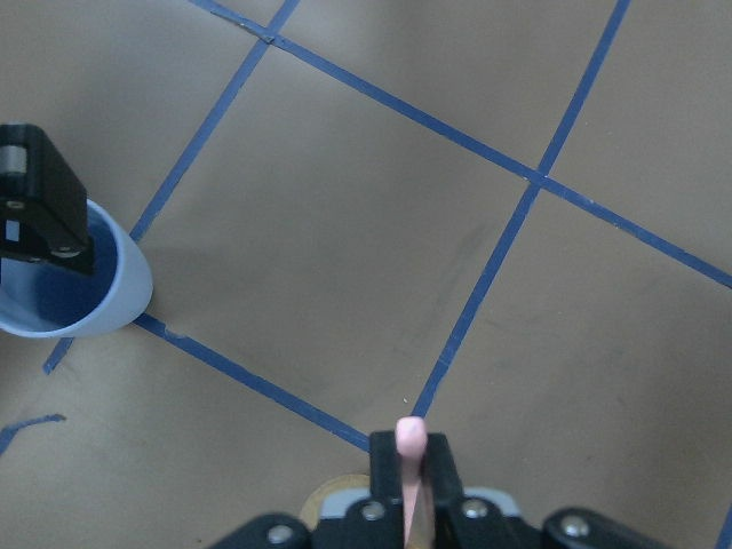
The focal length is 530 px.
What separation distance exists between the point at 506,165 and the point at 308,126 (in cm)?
15.7

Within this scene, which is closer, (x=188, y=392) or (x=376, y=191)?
(x=188, y=392)

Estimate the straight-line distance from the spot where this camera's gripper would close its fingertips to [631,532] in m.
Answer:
0.07

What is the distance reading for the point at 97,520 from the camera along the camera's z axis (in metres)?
0.36

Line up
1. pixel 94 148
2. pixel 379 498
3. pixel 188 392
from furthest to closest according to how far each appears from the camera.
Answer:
pixel 94 148, pixel 188 392, pixel 379 498

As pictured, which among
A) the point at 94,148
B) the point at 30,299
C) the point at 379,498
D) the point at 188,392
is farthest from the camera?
the point at 94,148

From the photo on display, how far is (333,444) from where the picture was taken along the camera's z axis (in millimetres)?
373

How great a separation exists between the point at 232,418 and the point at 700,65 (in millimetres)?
466

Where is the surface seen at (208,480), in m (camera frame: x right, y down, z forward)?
(-0.113, 0.145, 0.365)

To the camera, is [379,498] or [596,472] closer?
[379,498]

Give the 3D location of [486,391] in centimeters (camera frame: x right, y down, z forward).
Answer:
(8.3, 8.8, 38.5)

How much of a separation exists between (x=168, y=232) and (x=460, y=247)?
0.22 metres

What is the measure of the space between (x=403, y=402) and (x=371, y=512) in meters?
0.27

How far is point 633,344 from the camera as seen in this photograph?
1.300 ft

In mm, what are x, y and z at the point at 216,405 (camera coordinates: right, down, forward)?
(-110, 95, 373)

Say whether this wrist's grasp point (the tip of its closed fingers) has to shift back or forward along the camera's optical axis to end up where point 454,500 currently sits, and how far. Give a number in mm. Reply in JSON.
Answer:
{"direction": "back", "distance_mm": 38}

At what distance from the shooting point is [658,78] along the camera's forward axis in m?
0.43

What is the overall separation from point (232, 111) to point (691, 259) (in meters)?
0.37

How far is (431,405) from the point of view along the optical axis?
0.38 m

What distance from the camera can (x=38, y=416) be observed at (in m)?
0.36

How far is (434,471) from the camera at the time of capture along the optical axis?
0.440 ft

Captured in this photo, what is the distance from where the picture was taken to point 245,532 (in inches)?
4.05

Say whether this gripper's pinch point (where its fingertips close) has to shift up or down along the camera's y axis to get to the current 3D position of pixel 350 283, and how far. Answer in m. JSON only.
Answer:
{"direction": "up", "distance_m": 0.051}

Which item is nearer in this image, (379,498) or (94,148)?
(379,498)

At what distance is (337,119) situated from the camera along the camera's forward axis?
41.2 cm

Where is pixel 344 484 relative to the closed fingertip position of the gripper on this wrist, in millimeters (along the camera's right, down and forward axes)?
(-30, 88, 207)

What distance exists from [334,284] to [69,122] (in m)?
0.24
